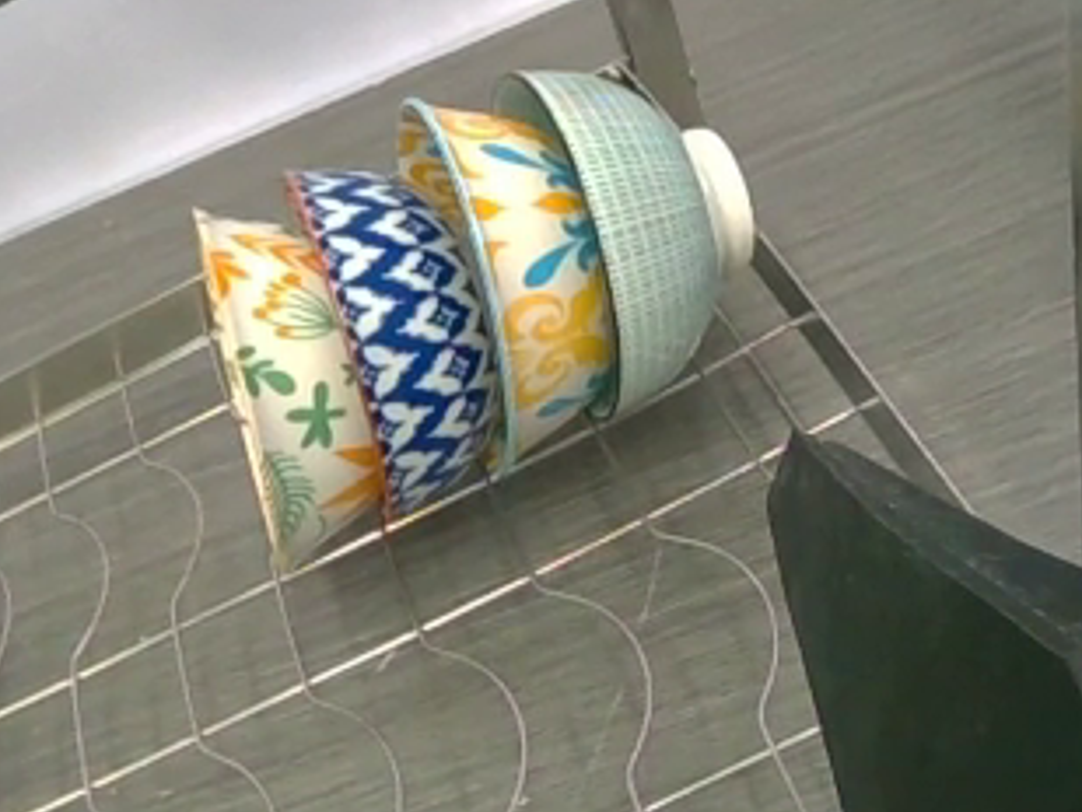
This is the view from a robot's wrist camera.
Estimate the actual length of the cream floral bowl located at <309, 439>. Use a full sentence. Lengthwise, the cream floral bowl located at <309, 439> comes in at around 96 millimeters.
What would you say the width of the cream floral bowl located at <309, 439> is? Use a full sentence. The breadth of the cream floral bowl located at <309, 439> is about 35 millimeters.
